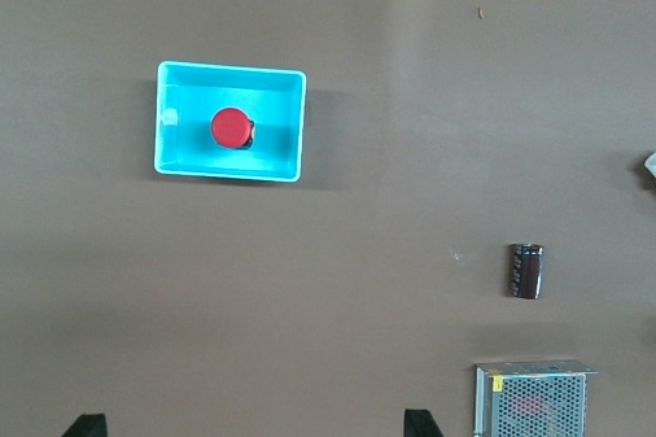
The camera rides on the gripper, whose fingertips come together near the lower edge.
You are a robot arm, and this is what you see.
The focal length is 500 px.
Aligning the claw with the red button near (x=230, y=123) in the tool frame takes 0.048 metres left and 0.139 metres up.
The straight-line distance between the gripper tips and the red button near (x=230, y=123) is 0.364 metres.
